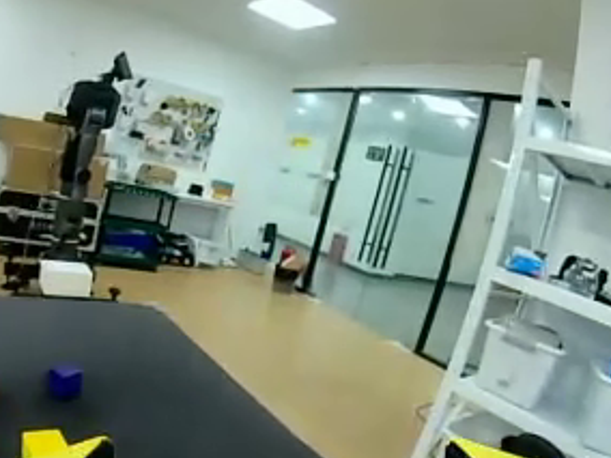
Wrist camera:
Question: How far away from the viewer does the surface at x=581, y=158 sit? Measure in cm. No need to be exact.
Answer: I'd estimate 128cm.

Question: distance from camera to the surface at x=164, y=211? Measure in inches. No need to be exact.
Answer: Its depth is about 174in.

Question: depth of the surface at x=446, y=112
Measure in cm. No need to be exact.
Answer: Approximately 357cm.

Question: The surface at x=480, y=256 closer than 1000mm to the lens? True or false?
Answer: False

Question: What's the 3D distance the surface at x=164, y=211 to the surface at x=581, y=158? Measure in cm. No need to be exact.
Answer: I get 389cm.

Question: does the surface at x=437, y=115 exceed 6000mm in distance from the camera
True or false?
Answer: False

